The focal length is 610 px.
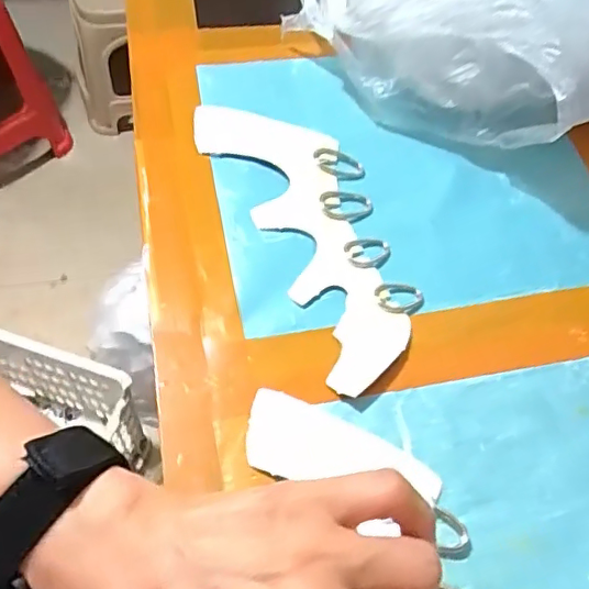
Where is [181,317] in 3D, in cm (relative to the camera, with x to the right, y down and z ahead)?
(-6.2, 1.2, 33.6)

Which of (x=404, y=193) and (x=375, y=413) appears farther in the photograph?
(x=404, y=193)

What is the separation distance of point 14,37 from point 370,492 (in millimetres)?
1265

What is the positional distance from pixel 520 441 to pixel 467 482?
3.8 centimetres

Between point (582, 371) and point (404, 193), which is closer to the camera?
point (582, 371)

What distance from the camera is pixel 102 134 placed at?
140.6 centimetres

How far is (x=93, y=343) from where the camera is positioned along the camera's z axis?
96.1 cm

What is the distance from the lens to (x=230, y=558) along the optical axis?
0.208 m

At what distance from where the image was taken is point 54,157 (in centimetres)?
136.3

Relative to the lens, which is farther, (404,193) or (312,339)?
(404,193)

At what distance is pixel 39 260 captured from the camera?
132.5 centimetres

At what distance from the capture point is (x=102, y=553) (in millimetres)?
214

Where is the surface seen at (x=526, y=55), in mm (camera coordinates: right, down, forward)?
(127, -131, 336)

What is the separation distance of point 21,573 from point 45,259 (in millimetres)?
1214

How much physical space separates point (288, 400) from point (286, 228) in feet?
0.361

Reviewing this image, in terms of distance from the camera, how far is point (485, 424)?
1.025 feet

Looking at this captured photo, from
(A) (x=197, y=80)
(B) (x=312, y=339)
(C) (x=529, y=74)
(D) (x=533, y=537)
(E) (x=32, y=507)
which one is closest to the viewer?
(E) (x=32, y=507)

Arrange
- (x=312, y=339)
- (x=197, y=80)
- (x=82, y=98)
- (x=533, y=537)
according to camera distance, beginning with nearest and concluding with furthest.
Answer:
1. (x=533, y=537)
2. (x=312, y=339)
3. (x=197, y=80)
4. (x=82, y=98)

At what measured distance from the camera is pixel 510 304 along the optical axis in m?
0.350

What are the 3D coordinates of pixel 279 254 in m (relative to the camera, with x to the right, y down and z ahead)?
(-0.009, -0.023, 0.358)

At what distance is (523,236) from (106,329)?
2.435ft

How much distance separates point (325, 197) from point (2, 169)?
1160mm

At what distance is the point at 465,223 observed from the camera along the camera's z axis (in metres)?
0.381
